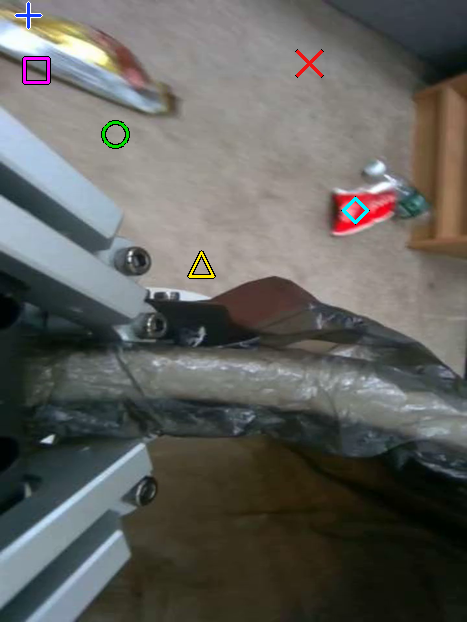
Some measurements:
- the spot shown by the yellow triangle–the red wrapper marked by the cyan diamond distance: 11.4 inches.
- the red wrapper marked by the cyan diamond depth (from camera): 24.9 inches.
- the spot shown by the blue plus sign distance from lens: 13.2 inches.
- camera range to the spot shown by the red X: 23.6 inches.
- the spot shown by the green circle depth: 16.6 inches.
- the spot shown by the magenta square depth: 14.6 inches.
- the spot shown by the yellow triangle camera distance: 19.6 inches.
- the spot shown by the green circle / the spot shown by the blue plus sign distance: 5.0 inches.
